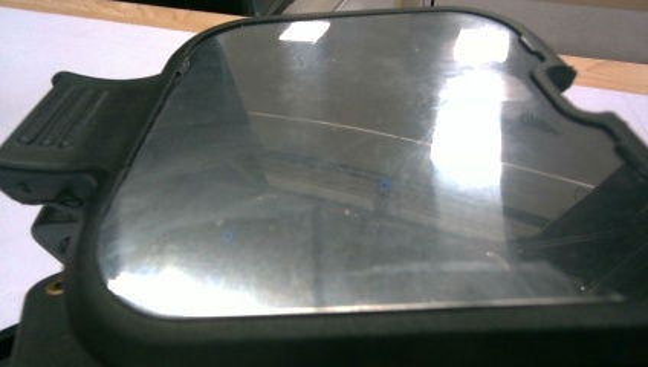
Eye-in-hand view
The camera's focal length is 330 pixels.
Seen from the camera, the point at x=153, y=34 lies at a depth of 27.0 cm.
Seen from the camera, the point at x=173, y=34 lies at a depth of 26.9 cm.
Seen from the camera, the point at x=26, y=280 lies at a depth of 12.9 cm.
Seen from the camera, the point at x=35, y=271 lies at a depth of 13.3 cm.
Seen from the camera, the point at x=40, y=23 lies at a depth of 29.2 cm.
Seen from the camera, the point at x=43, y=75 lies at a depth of 23.4 cm.
